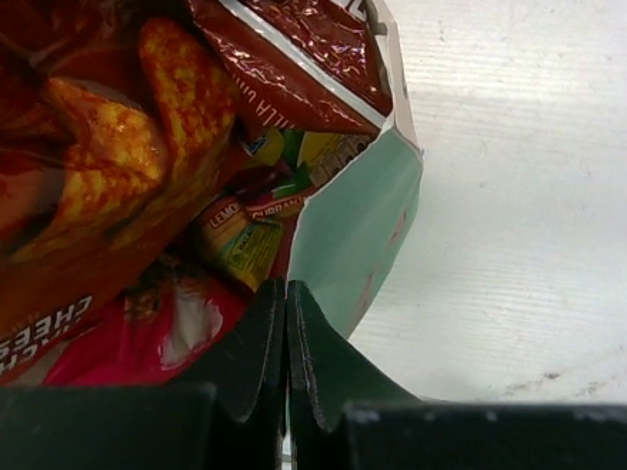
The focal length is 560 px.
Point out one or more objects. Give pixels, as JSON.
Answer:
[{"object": "pink packet", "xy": [139, 337]}, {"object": "small yellow candy packet", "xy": [244, 233]}, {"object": "red-brown packet", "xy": [39, 132]}, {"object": "green wall", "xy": [359, 225]}]

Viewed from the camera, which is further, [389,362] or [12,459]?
[389,362]

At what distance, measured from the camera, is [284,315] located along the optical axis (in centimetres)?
11.6

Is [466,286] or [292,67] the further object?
[466,286]

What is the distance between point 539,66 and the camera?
349 millimetres

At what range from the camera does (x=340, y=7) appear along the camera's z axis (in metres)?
0.141

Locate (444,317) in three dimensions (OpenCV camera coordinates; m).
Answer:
(0.087, 0.055, 0.376)

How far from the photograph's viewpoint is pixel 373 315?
1.257 ft

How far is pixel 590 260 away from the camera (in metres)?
0.357

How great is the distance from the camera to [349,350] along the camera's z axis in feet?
0.318

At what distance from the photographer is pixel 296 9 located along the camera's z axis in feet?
0.454

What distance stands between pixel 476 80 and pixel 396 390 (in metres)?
0.312

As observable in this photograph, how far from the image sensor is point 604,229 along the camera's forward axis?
0.354 meters

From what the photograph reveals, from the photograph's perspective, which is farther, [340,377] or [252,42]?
[252,42]

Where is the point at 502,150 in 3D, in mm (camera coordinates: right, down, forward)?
(119, -53, 358)

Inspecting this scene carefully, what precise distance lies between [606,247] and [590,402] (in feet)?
0.329

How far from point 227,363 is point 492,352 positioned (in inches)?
12.57
